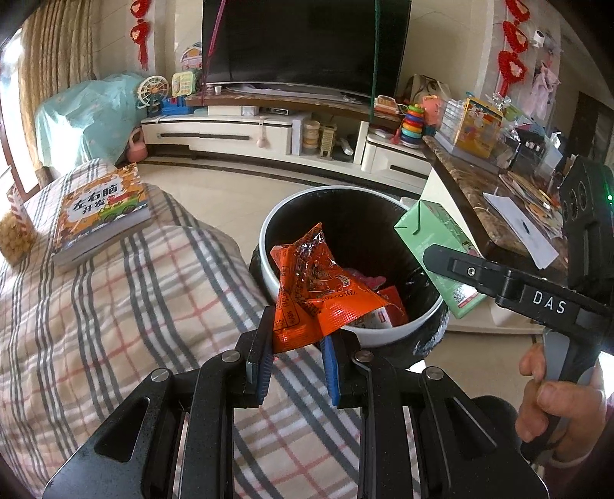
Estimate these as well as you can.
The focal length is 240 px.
Q1. I need the actual distance from the plaid-covered bed at (127,307) to the crinkled orange foil snack wrapper at (315,284), not the on-screen one.
A1. 18.3 centimeters.

Q2. I need the actual distance from the spot at pixel (412,345) to the low white media cabinet at (245,132), not the on-screen one.
A2. 136.3 centimeters.

Q3. I need the actual distance from the round white-rimmed black trash bin at (268,218) to the spot at pixel (297,286), not the on-screen one.
A3. 15.6 centimeters.

Q4. I need the actual distance from the spot at pixel (160,186) to the brown marble counter at (472,184), not the on-screen one.
A4. 151.6 centimeters.

Q5. I need the actual distance from the spot at pixel (312,320) to the spot at pixel (159,70), not the on-screen one.
A5. 215.1 centimeters.

Q6. I need the actual distance from the spot at pixel (231,84) to the spot at pixel (438,281), not the on-screen one.
A6. 162.5 centimeters.

Q7. The crinkled orange foil snack wrapper at (315,284) — depth?
A7. 10.7 centimeters.

Q8. Which one's further back, the brown marble counter at (472,184) or the low white media cabinet at (245,132)?
A8. The low white media cabinet.

